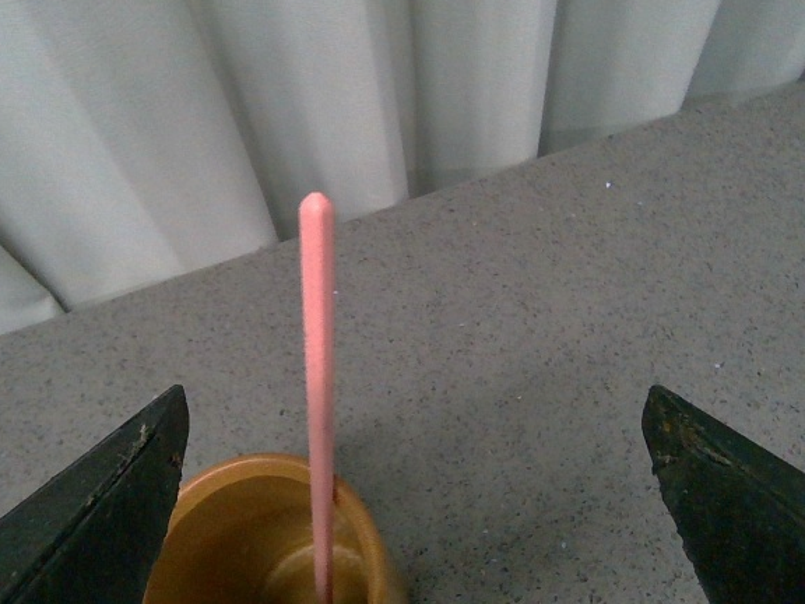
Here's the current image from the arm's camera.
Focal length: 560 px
Compared with the fingertips, the cup sits off to the side by 2in to the left.
For the fingertips to be even with the cup, the arm must advance 2in.
